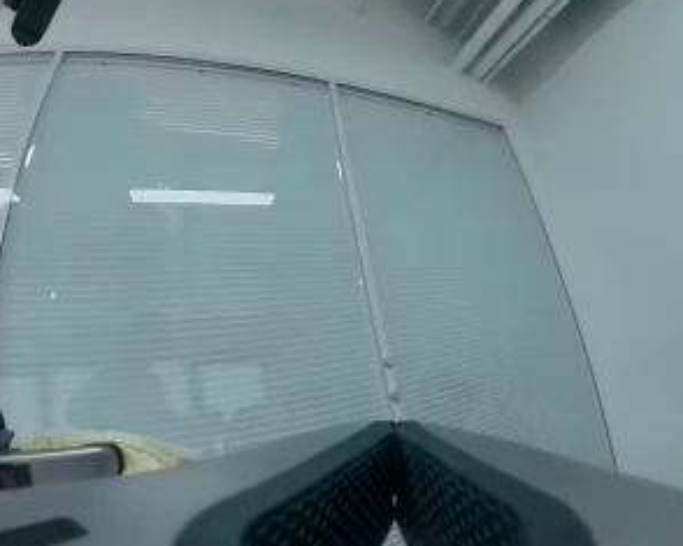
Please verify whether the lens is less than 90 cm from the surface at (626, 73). No
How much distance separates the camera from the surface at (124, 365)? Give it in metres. The camera is 0.857 m from the surface at (124, 365).
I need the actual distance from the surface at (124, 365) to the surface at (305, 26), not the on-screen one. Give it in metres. About 1.670 m, straight-line.
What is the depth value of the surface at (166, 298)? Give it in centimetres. The camera is 95.5 cm from the surface at (166, 298).
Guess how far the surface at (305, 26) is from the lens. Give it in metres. I'd say 1.566 m.
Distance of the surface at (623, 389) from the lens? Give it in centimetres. 129.8 cm or so.
